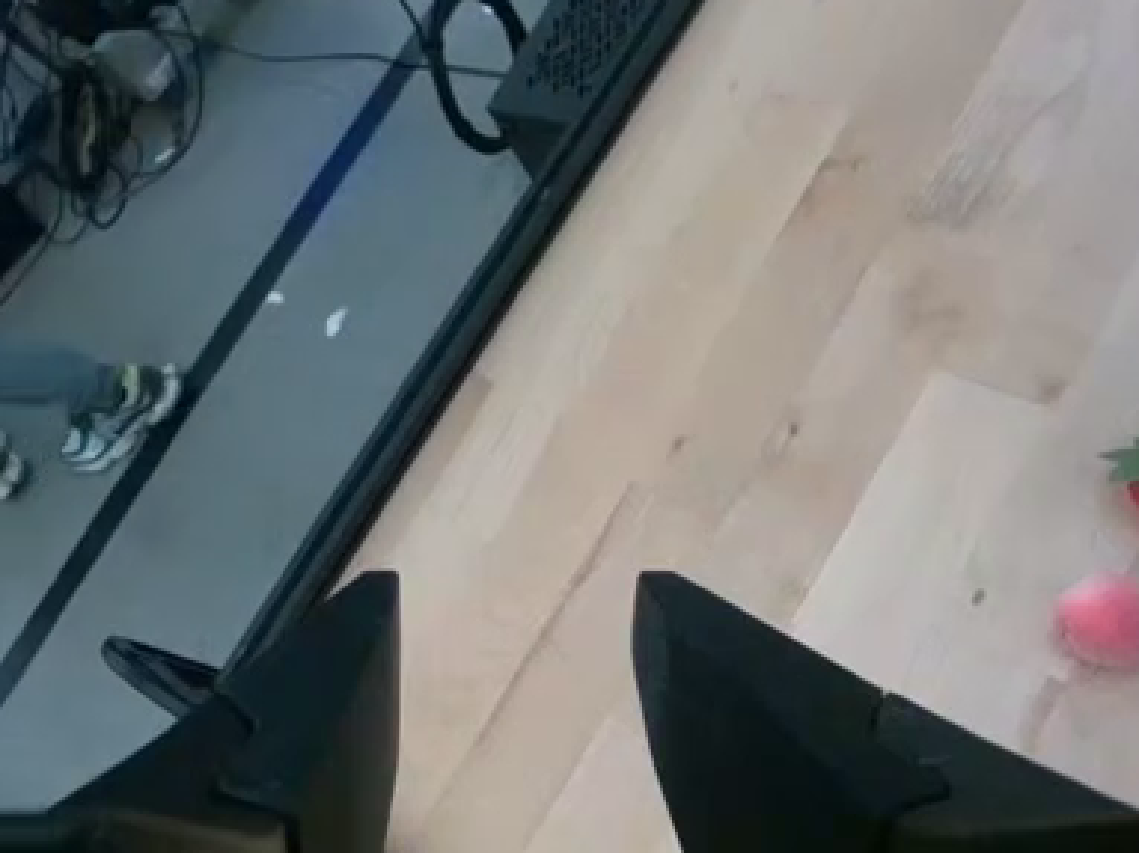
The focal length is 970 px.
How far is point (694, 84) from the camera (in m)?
0.525
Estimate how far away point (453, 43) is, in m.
1.794
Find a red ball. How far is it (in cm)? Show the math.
Pixel: (1104, 613)
Edges: (1106, 575), (1106, 667)
Apparent size = 667 - 575 = 92 px
Real size ≈ 3.2 cm
Distance = focal length * real size / apparent size = 970 * 3.2 / 92 = 33.7 cm
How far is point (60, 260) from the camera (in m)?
2.219
